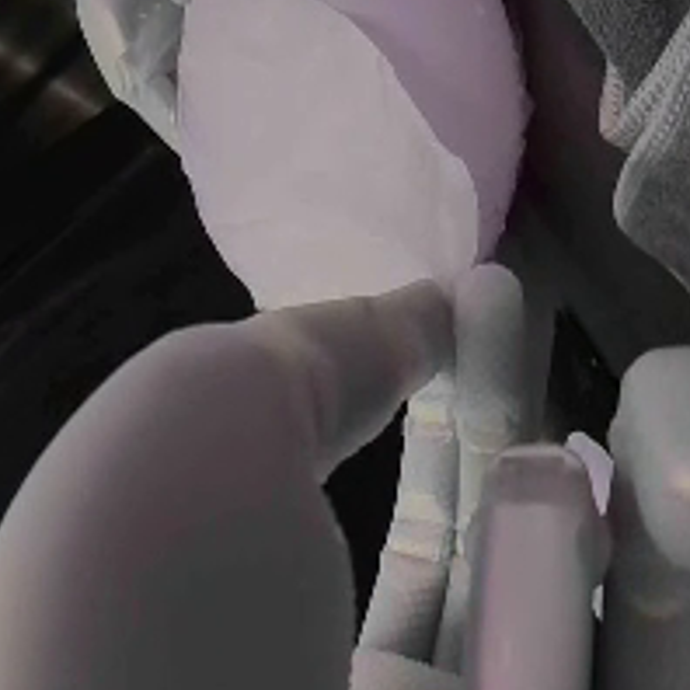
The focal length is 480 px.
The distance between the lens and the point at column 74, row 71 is 93.9 cm.
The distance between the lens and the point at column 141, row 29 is 25.1 cm.
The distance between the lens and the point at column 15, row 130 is 95.5 cm.
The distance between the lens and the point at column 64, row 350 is 98.2 cm.
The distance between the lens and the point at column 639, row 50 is 9.6 cm.
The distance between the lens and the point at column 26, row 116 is 94.8 cm.
